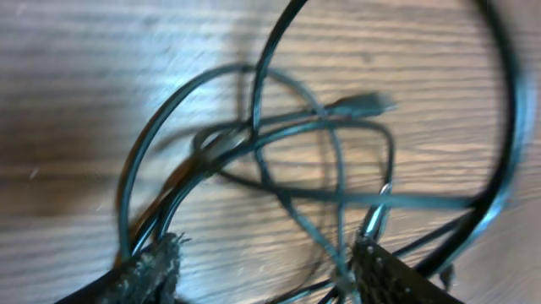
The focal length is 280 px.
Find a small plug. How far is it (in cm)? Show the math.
Pixel: (368, 105)
Opposite edges: (359, 95), (362, 116)
Apparent span = sqrt((362 - 359)**2 + (116 - 95)**2) = 21 px
Physical span ~ 1.4 cm
Depth = focal length * physical span / apparent span = 280 * 1.4 / 21 = 18.7 cm
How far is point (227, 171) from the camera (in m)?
0.140
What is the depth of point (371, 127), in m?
0.188
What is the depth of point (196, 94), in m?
0.128
